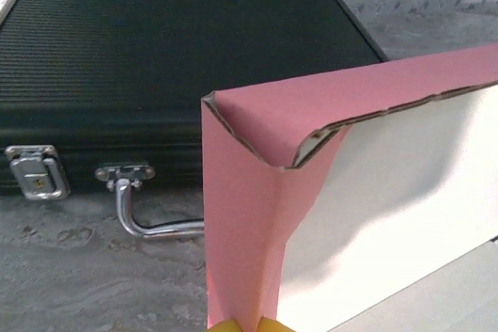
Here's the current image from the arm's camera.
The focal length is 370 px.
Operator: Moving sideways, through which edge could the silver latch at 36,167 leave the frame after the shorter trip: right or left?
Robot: left
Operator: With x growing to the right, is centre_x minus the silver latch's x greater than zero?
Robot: yes
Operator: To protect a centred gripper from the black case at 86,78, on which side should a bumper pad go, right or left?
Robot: left
